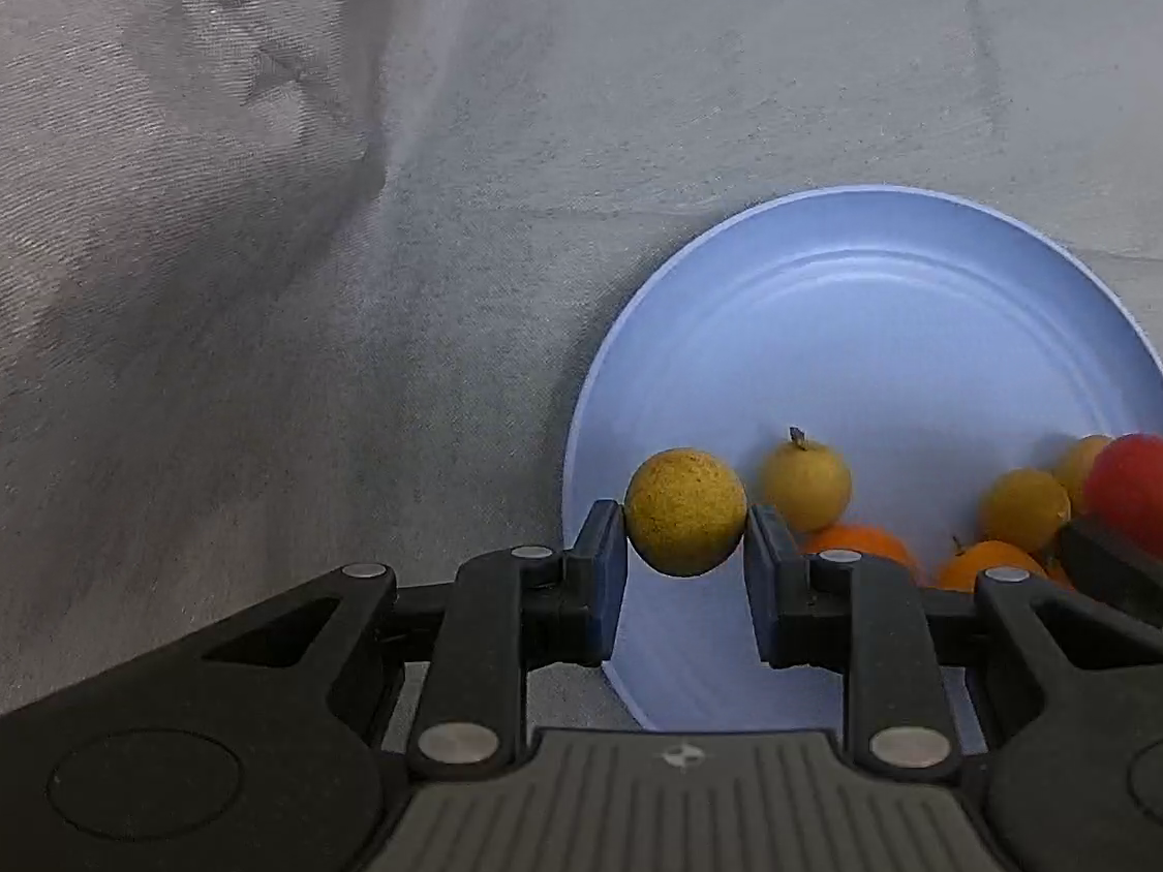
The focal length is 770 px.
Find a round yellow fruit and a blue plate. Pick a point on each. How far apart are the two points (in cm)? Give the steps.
Round yellow fruit: pixel (685, 499), depth ≈ 14.1 cm
Blue plate: pixel (920, 331), depth ≈ 23.8 cm
Offset across the image ≈ 8.0 cm
Depth offset = 23.8 − 14.1 = 9.7 cm
Distance = √(offset across the image² + depth offset²) = √(8.0² + 9.7²) = 12.6 cm
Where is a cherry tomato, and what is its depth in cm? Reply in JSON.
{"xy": [1151, 494], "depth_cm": 14.1}
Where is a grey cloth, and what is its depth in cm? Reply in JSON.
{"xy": [295, 145], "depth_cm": 19.5}
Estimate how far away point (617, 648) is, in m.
0.187
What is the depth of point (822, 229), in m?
0.239
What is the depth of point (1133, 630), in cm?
7.5
